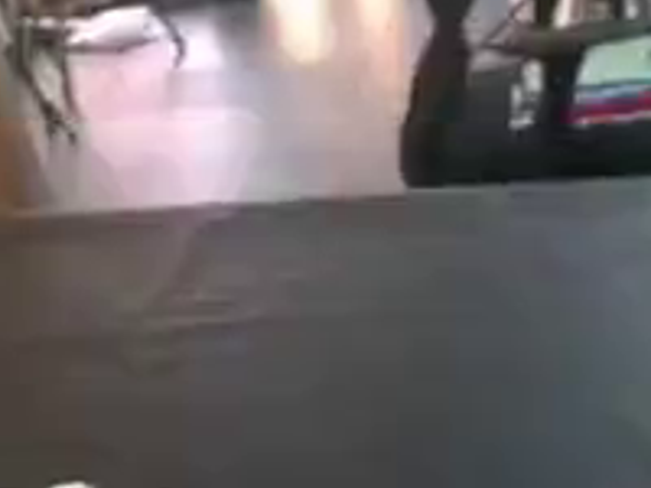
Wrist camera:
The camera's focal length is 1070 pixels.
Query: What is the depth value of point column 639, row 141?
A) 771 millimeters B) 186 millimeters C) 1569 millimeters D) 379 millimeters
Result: C
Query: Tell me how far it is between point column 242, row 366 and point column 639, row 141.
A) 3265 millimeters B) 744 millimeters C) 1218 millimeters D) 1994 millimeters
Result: C
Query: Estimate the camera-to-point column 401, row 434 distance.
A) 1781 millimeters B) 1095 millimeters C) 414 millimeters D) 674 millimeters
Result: C
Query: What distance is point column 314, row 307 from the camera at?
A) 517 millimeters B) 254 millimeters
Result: A
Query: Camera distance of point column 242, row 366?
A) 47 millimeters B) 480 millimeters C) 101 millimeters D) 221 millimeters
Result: B
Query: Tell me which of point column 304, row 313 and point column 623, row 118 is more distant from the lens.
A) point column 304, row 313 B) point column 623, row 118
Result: B
